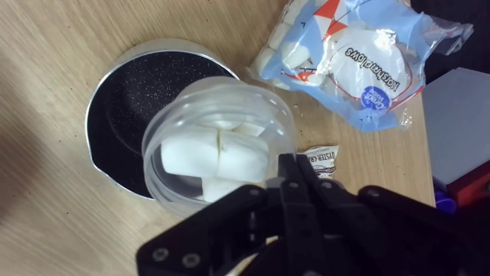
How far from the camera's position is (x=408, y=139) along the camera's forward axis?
1.521 feet

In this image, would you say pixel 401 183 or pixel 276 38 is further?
pixel 401 183

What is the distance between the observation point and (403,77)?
0.997 ft

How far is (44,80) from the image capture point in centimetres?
29.8

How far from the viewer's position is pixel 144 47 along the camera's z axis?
270 mm

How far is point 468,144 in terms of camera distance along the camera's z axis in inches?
39.86

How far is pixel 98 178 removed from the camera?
1.192 ft

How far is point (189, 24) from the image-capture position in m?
0.305

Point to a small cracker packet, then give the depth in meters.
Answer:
[323,159], 0.423 meters

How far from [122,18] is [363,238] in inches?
11.85

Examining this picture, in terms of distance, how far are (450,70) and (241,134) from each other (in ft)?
5.182

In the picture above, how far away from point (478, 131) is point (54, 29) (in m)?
1.279

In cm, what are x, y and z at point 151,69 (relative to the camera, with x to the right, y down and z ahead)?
(-10.5, -7.9, 31.6)

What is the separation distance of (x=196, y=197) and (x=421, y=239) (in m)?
0.135

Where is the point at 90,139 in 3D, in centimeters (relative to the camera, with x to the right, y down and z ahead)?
(-14.4, -0.1, 26.2)

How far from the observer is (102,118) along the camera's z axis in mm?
309

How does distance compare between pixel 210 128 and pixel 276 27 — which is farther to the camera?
pixel 276 27

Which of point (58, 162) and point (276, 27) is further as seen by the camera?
point (58, 162)
